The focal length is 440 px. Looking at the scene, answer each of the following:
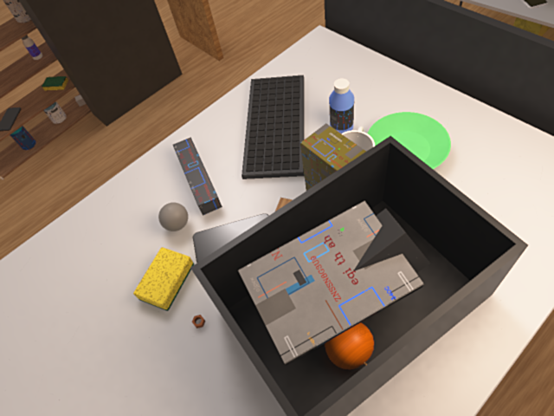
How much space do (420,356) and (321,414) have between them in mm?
248

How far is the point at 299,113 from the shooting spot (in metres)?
0.98

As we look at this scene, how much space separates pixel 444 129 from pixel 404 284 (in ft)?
1.41

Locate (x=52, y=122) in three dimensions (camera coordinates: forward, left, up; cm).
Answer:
(218.1, 112.4, 42.7)

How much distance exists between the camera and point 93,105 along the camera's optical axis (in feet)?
6.59

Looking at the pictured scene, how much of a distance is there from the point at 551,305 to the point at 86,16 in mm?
1864

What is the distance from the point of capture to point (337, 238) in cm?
63.8

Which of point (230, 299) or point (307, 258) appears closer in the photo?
point (307, 258)

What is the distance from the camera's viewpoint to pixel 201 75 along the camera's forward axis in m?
2.25

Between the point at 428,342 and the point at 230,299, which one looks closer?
the point at 428,342

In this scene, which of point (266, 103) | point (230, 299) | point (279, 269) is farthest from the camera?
point (266, 103)

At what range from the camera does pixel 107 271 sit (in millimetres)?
834

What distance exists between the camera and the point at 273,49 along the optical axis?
7.517 ft

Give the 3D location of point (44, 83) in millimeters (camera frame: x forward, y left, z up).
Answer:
(2061, 1099, 588)

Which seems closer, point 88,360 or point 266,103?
point 88,360

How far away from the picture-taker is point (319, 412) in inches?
19.58

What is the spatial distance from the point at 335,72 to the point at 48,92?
1595mm

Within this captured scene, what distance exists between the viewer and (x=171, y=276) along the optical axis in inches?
30.65

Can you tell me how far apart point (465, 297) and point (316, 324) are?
0.638ft

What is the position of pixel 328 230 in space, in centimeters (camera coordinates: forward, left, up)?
(64.6, -7.6, -3.4)

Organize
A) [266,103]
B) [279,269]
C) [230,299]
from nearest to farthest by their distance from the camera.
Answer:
[279,269]
[230,299]
[266,103]

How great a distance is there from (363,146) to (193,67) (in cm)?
168.0

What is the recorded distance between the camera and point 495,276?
59.2cm
